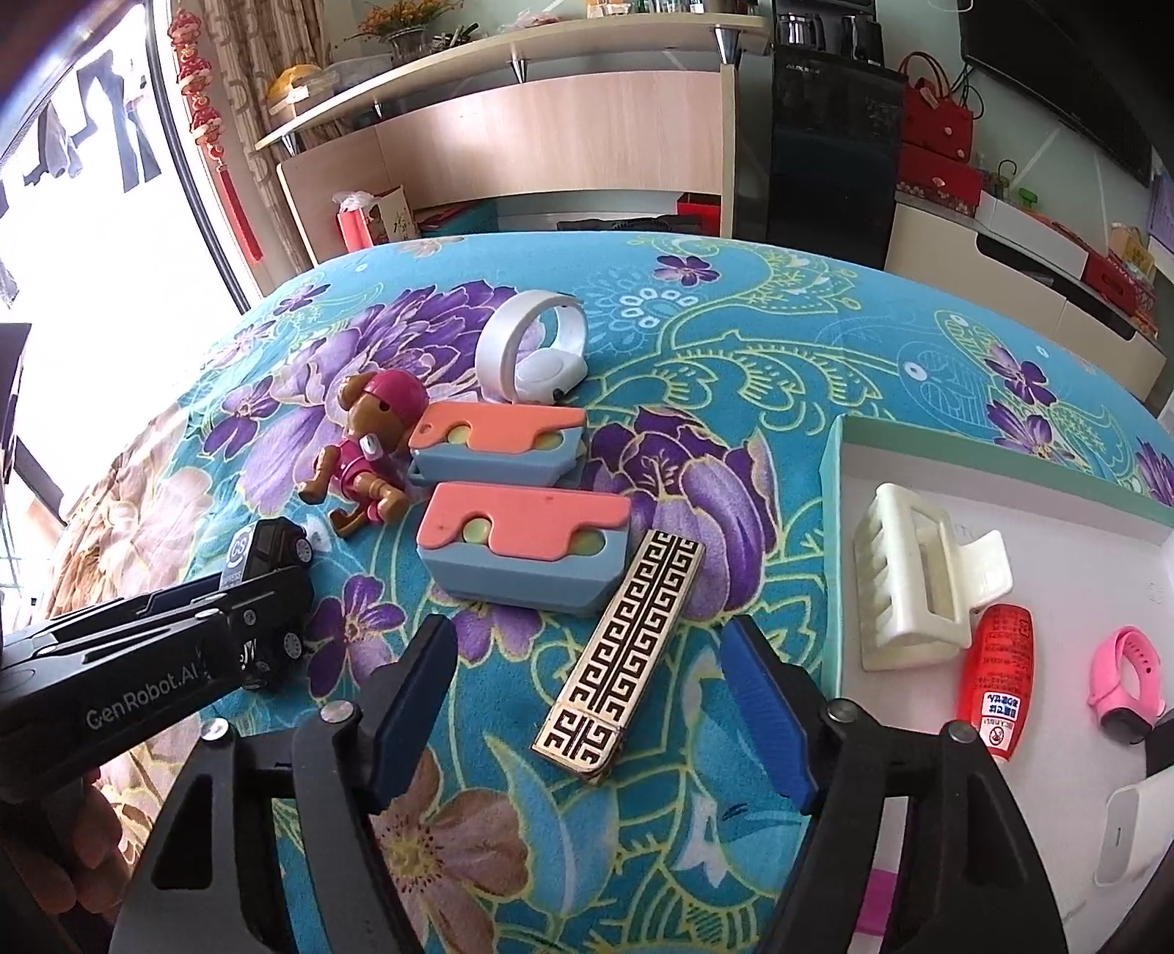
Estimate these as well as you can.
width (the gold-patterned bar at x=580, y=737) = 2.0 cm
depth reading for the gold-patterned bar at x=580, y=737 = 10.6 cm
